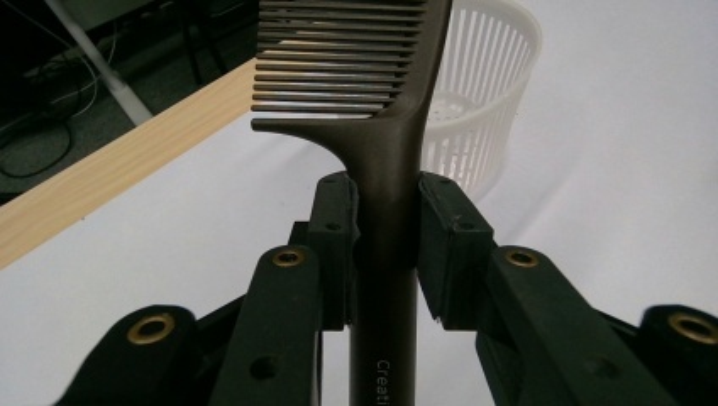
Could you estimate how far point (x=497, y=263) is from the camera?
0.07 metres

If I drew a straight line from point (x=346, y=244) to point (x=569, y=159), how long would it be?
0.26 metres

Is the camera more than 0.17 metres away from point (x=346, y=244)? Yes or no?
No

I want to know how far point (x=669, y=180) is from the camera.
0.26 metres

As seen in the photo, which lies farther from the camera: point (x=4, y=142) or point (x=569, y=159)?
Point (x=4, y=142)

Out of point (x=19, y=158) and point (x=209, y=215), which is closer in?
Point (x=209, y=215)

